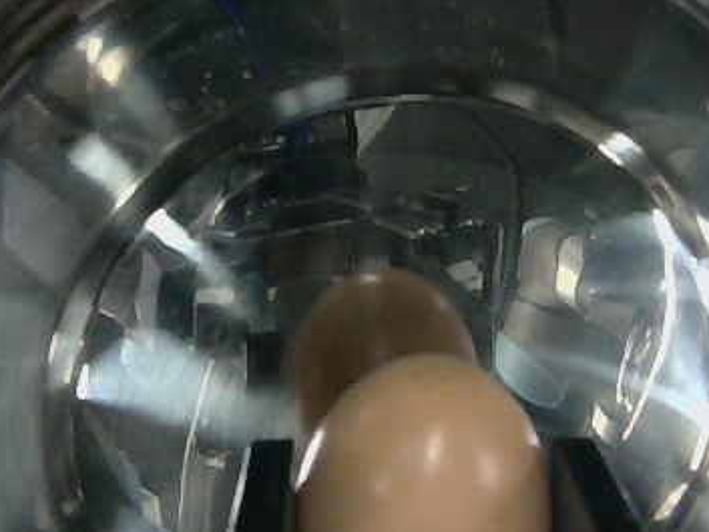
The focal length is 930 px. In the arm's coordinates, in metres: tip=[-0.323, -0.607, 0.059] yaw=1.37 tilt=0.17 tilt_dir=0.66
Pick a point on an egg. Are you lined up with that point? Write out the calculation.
Egg: pixel (420, 504)
Where the gripper would land: (420, 495)
Offset right in the image ≈ -0.005 m
Offset up in the image ≈ 0.014 m
Image right, in the arm's axes = (cos(yaw), sin(yaw)) = (cos(1.37), sin(1.37)) = (0.199, 0.980)
Image up, in the arm's axes = (-sin(yaw), cos(yaw)) = (-0.980, 0.199)
Move = offset right · image right + offset up · image up = -0.005 · (0.199, 0.980) + 0.014 · (-0.980, 0.199) = (-0.015, -0.002) m
Goal = tip + move = (-0.323, -0.607) + (-0.015, -0.002) = (-0.338, -0.609) m
Distance to move = √((-0.015)² + (-0.002)²) = 0.015 m
Lined up (within 0.02 m)? 0.015 < 0.02, so yes
